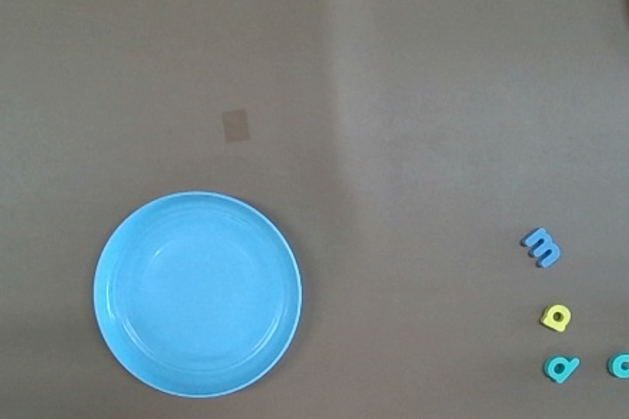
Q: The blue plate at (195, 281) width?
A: 19.7cm.
